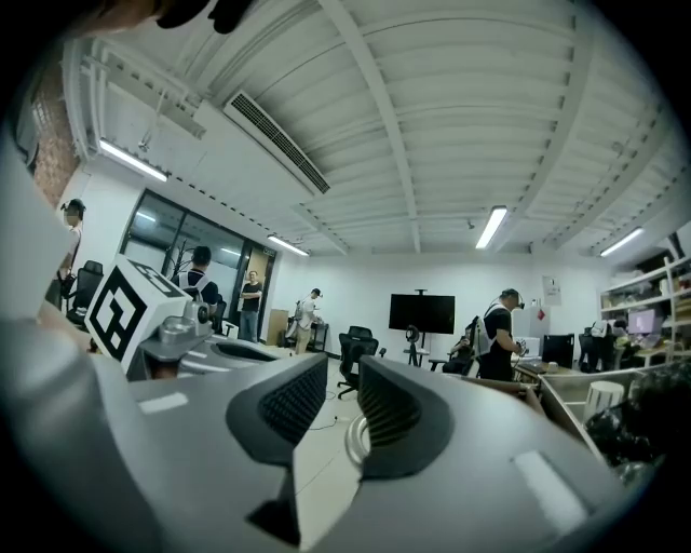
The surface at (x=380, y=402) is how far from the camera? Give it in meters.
0.071
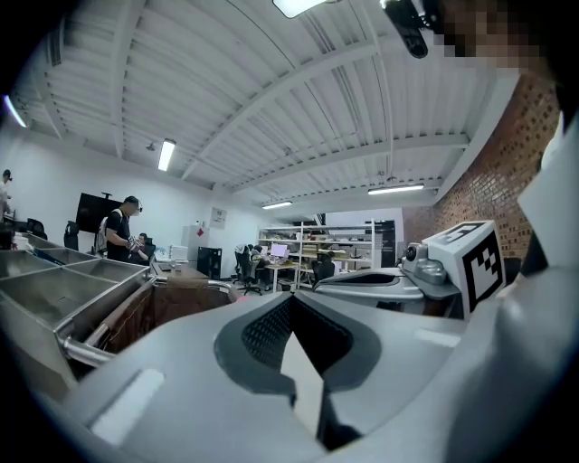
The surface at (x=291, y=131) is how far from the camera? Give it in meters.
2.229
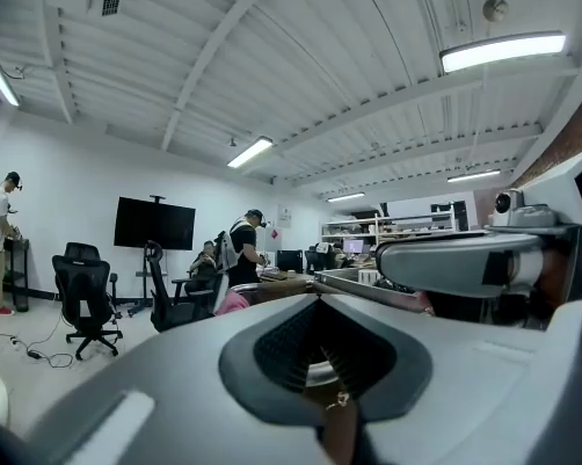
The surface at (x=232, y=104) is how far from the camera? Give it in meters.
2.222
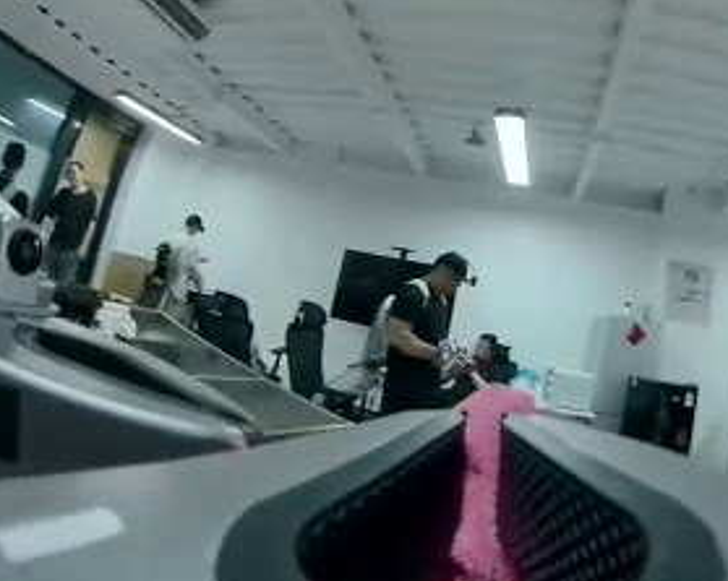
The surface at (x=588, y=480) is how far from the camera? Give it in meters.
0.074
